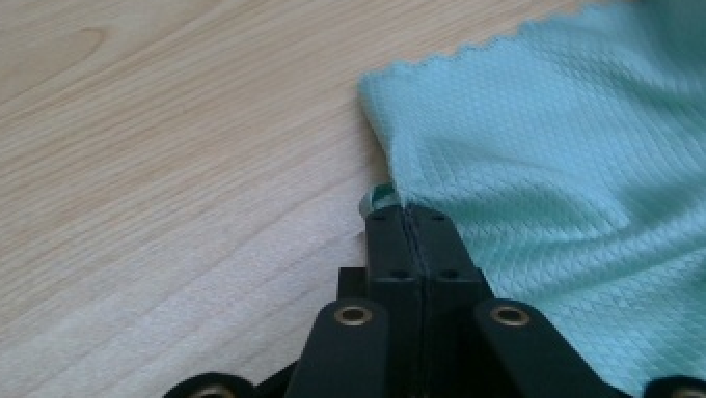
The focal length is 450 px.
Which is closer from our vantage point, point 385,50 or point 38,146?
point 38,146

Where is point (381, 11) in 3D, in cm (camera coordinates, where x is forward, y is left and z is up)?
(17.0, -1.0, 7.0)

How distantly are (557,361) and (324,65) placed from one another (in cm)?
12.3

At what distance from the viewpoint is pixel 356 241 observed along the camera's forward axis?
123 mm

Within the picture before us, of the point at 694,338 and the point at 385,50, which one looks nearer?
the point at 694,338

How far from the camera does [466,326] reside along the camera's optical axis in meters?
0.073

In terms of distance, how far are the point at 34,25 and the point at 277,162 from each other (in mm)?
103

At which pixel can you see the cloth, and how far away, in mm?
[605,177], 119 mm

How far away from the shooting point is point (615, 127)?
13.4cm

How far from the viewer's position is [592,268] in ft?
0.315

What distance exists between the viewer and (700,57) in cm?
13.9

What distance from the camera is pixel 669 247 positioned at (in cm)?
9.7

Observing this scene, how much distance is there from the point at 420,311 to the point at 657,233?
0.060 m

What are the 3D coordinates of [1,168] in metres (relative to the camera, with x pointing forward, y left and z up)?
(0.131, 0.101, 0.009)

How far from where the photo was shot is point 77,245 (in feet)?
0.394

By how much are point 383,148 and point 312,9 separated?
69mm

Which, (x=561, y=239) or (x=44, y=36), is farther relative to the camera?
(x=44, y=36)

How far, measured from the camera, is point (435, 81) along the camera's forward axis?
0.146m
